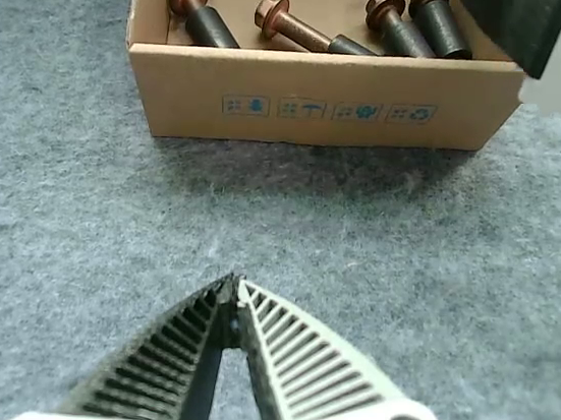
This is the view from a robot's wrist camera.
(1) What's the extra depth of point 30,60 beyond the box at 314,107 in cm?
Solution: 3.2
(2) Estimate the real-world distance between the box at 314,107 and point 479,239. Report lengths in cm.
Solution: 8.7
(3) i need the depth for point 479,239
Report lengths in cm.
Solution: 19.4
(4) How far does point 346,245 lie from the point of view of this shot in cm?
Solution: 18.8
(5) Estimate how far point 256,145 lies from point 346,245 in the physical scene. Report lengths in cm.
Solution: 6.0
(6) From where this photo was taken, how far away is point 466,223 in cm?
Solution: 19.7
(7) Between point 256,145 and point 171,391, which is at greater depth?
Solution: point 256,145
